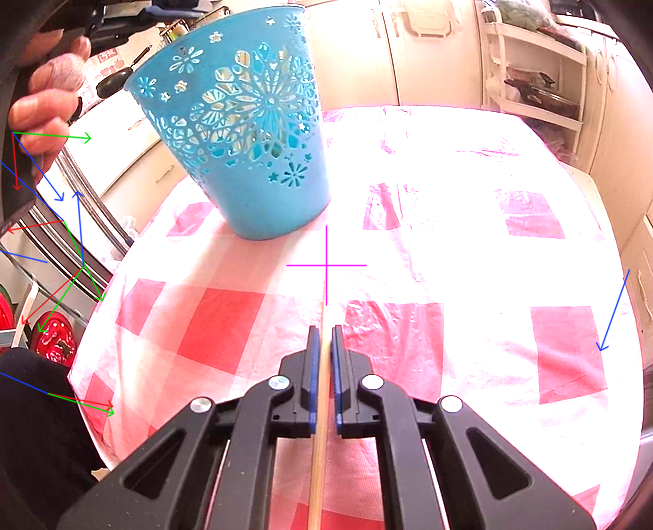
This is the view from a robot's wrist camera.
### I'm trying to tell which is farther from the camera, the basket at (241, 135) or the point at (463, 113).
Farther: the point at (463, 113)

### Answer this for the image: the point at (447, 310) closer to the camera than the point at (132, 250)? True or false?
true

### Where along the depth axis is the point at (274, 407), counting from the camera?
Around 7.1 cm.

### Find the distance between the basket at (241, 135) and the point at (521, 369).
Roughly 19.6 cm.

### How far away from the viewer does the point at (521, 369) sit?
Somewhere near 9.1 cm.

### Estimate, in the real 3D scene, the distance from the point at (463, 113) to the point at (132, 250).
48.5 cm

